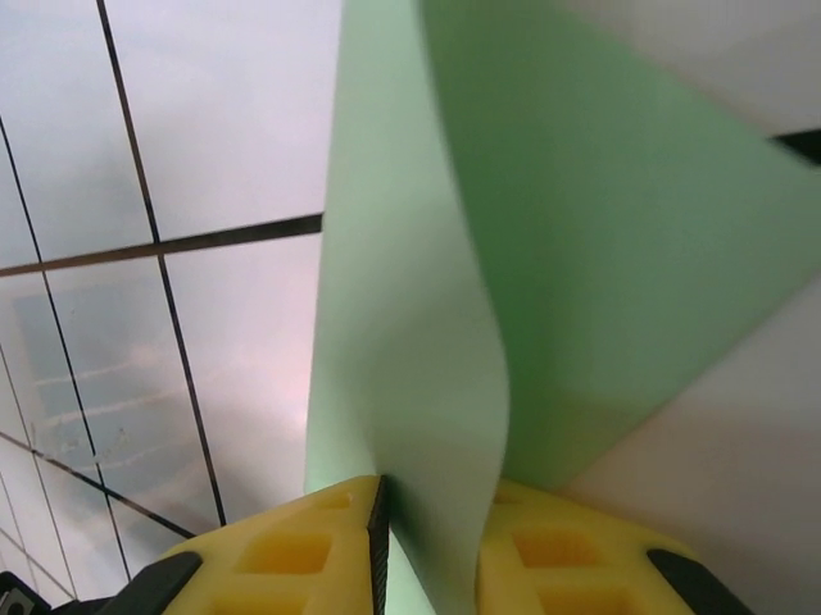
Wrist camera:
Prompt: According to the camera on the gripper, do we move up or down to point at the green paper at pixel 408,378?
Response: up

Prompt: sideways move needed to align with the green paper at pixel 408,378? (Unit: centimetres) Number only. Count right as positive.
Response: -0.2

